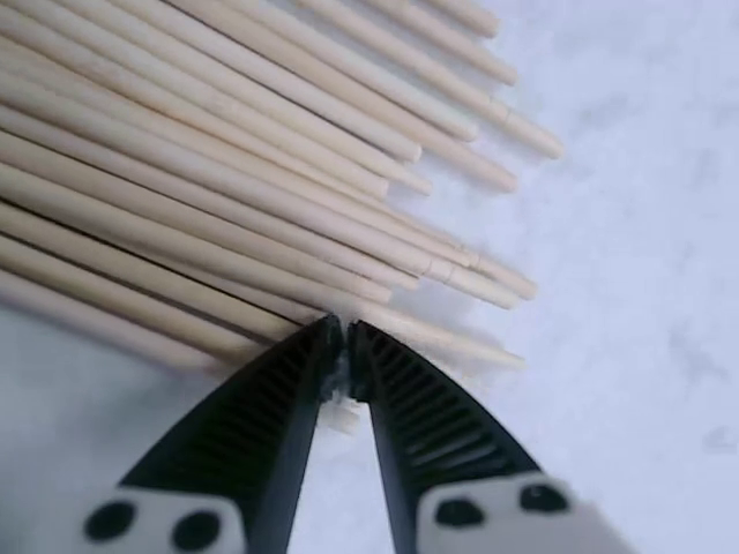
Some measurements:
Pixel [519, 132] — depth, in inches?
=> 6.4in
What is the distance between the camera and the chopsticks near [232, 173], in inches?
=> 5.3in
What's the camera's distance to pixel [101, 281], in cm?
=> 12.8cm
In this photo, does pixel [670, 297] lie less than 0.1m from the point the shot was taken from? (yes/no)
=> no
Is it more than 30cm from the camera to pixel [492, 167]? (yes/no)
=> no
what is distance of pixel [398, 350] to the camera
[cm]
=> 11.8cm
